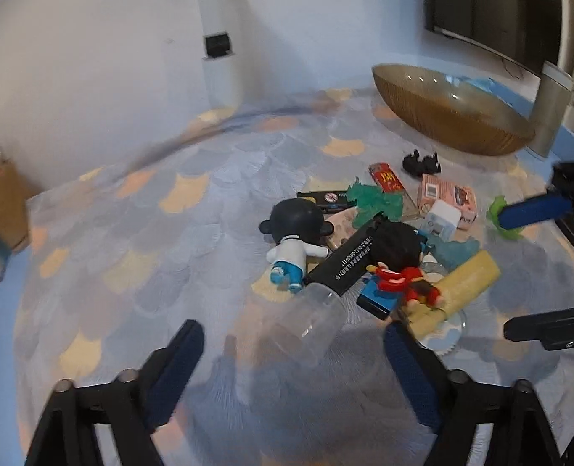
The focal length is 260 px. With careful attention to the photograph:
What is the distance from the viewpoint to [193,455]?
0.101 meters

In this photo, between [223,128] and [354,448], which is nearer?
[354,448]

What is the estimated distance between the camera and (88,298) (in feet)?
0.585

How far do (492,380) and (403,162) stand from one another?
22.2 cm

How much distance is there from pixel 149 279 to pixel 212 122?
0.197m

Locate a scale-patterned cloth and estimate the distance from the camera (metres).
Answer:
(169, 241), 0.213 metres

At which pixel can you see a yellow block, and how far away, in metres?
(459, 292), 0.128 metres

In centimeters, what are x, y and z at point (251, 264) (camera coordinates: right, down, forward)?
(-2.7, 2.4, 19.2)

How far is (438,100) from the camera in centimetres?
35.8

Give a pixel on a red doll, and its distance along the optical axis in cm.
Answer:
[404,281], 13.3 cm

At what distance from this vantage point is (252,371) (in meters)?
0.139

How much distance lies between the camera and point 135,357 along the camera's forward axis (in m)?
0.144

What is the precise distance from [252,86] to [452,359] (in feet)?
1.408

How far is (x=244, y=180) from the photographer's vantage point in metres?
0.246

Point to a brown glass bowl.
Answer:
(451, 111)

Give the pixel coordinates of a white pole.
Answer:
(222, 81)

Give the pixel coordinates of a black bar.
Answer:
(347, 258)

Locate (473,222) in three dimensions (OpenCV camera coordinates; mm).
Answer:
(181, -14, 204)

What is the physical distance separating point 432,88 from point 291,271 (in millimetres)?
424

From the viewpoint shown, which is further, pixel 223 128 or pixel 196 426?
pixel 223 128

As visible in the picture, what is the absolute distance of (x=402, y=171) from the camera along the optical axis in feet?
0.849

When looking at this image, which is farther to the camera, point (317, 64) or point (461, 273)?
point (317, 64)

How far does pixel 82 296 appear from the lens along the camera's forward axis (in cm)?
18.0
